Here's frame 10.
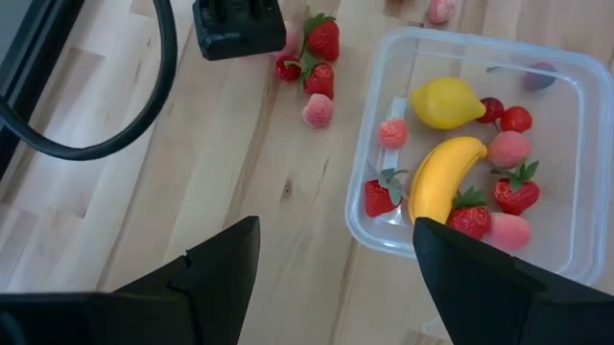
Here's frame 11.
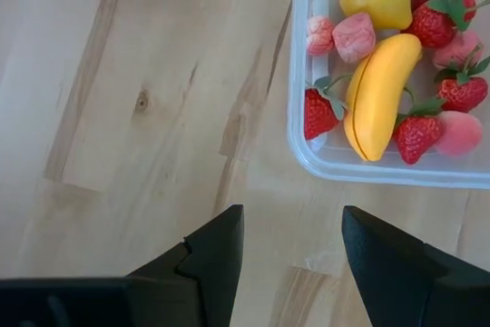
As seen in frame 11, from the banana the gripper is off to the left.
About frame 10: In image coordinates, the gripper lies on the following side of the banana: left.
